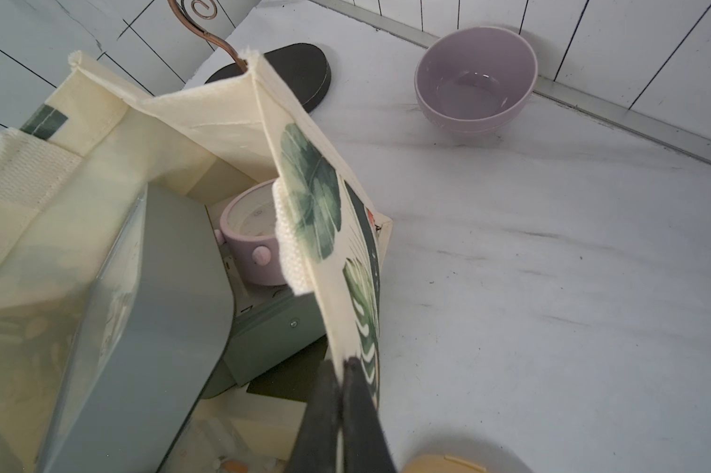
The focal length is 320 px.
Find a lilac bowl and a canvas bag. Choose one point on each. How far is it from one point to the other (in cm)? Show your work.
Lilac bowl: pixel (477, 72), depth ≈ 36.3 cm
Canvas bag: pixel (37, 246), depth ≈ 19.5 cm
Difference across the image ≈ 37.9 cm
Depth difference = 36.3 - 19.5 = 16.8 cm
Total distance = sqrt(difference across the image^2 + depth difference^2) = sqrt(37.9^2 + 16.8^2) = 41.5 cm
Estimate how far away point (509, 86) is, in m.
0.339
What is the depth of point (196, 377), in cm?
14.9
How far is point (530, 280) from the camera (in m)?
0.293
